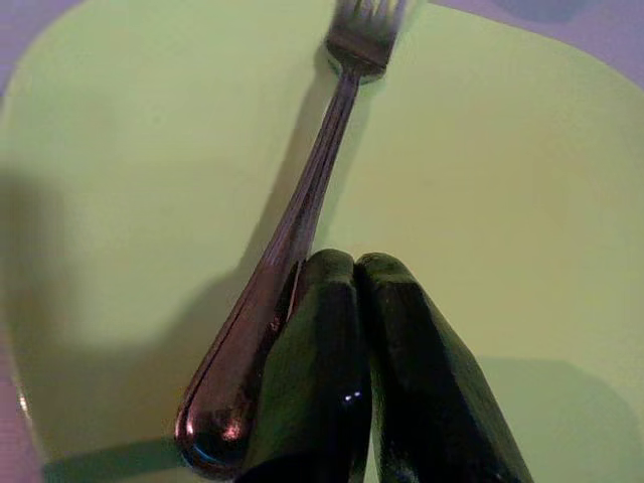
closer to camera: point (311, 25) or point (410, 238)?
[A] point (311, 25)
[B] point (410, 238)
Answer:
B
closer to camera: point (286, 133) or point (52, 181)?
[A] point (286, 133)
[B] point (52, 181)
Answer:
B
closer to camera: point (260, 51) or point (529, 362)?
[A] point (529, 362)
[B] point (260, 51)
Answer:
A
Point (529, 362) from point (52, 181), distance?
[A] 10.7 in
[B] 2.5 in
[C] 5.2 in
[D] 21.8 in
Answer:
C
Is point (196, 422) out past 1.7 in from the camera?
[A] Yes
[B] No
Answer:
A
